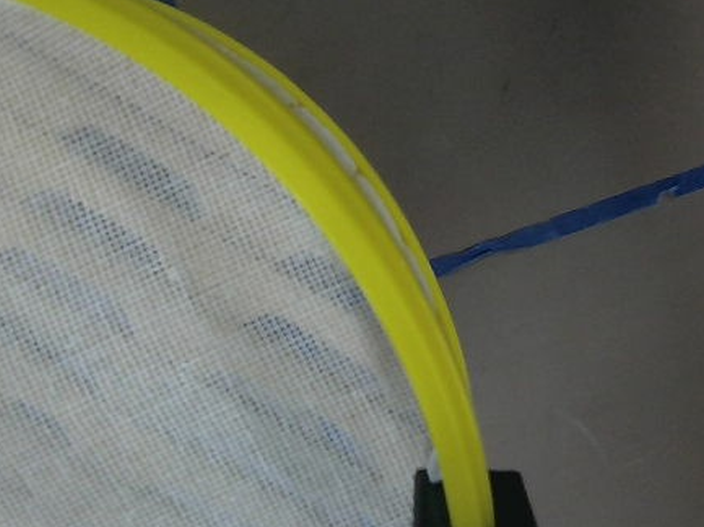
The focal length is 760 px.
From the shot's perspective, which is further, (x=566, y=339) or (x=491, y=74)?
(x=566, y=339)

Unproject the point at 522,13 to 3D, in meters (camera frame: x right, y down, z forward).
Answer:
(0.072, -0.105, 0.312)

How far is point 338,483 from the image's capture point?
0.516ft

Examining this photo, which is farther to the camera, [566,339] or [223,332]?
[566,339]

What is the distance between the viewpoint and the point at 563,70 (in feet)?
1.038

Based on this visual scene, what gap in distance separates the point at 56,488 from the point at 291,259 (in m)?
0.071

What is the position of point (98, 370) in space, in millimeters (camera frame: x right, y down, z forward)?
(-51, 21, 157)

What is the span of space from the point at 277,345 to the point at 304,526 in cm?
4.0

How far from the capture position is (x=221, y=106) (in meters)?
0.116

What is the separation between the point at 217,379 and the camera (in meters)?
0.155

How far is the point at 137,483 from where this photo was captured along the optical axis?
0.162 meters

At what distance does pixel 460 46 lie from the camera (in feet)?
1.036

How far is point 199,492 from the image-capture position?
0.161m

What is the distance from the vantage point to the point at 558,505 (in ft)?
1.186

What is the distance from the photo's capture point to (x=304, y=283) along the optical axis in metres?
0.148

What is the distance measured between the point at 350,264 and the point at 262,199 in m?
0.033

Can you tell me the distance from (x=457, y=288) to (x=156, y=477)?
0.659ft

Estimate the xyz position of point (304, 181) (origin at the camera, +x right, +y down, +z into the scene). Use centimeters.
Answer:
(-0.7, -1.3, 11.7)

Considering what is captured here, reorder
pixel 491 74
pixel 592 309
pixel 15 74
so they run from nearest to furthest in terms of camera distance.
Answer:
1. pixel 15 74
2. pixel 491 74
3. pixel 592 309

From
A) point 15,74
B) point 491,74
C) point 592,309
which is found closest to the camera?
point 15,74

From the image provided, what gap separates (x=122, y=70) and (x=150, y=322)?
0.160 ft

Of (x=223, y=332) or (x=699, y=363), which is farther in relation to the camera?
(x=699, y=363)
